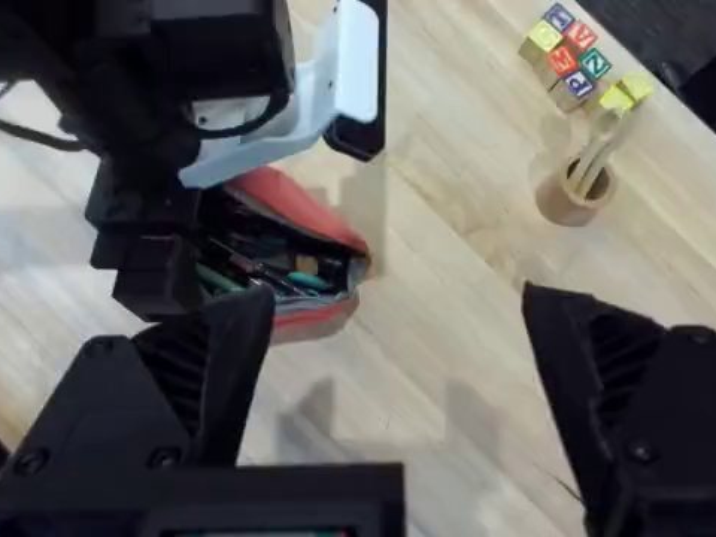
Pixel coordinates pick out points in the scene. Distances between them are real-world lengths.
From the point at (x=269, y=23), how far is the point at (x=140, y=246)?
Approx. 17.0 cm
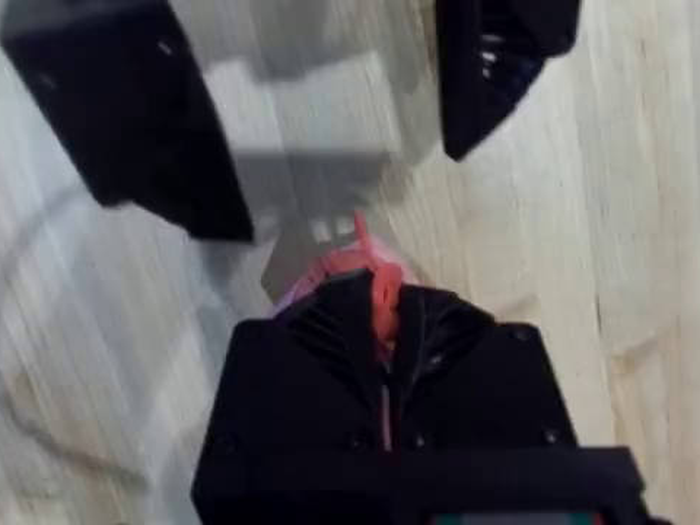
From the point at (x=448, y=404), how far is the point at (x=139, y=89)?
Approx. 11.9 cm
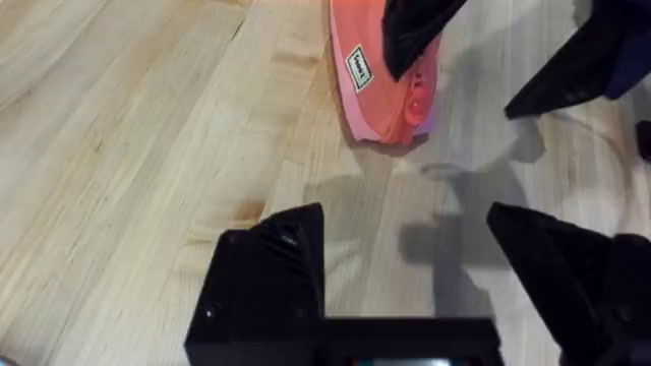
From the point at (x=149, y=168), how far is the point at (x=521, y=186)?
Approx. 31.5 cm
